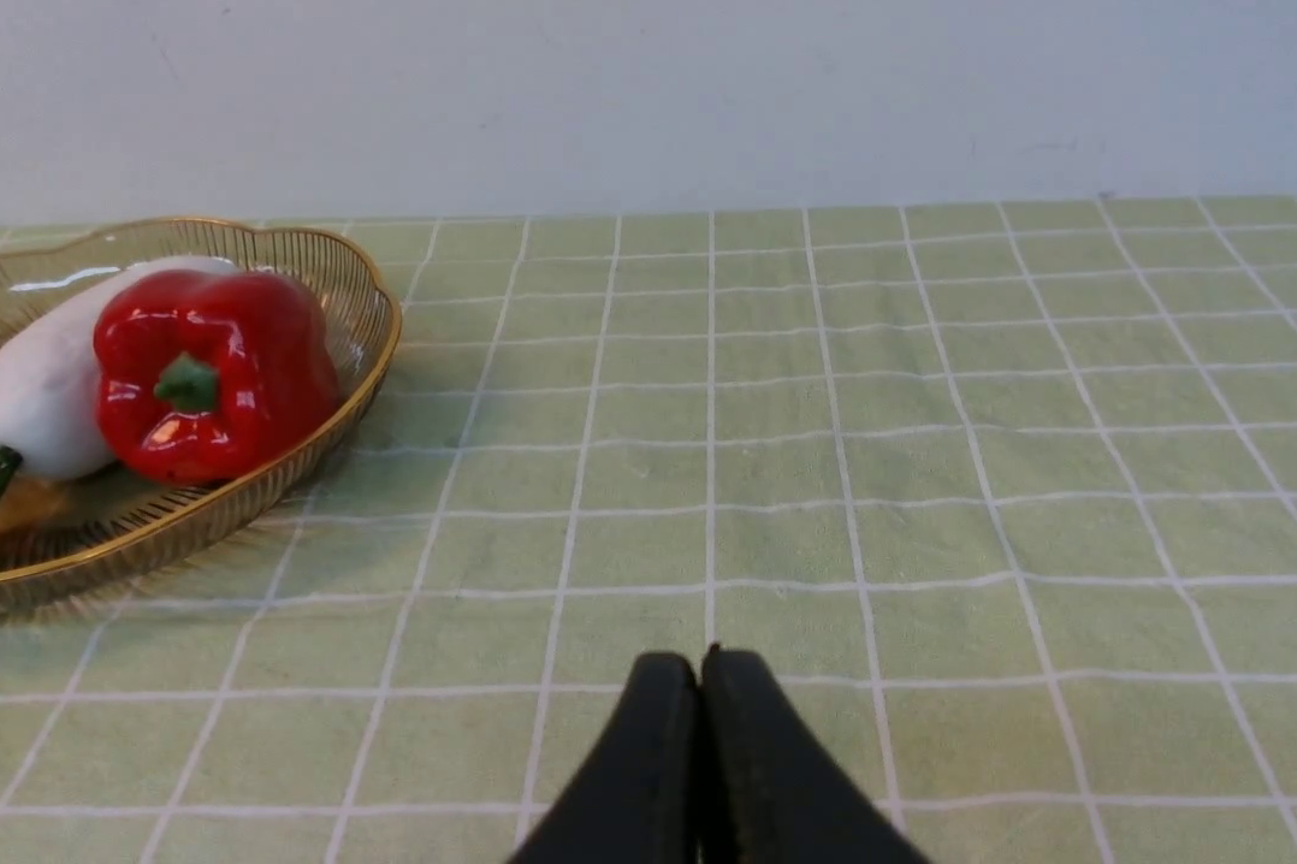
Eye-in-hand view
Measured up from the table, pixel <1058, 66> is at sixty-nine millimetres.
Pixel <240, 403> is forty-eight millimetres above the table.
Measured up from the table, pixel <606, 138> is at forty-three millimetres.
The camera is two hundred forty-three millimetres above the table.
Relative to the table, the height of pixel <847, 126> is forty-four millimetres.
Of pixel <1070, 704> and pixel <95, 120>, pixel <1070, 704> is lower.
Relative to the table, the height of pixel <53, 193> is twenty-five millimetres.
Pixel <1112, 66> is sixty-eight millimetres above the table.
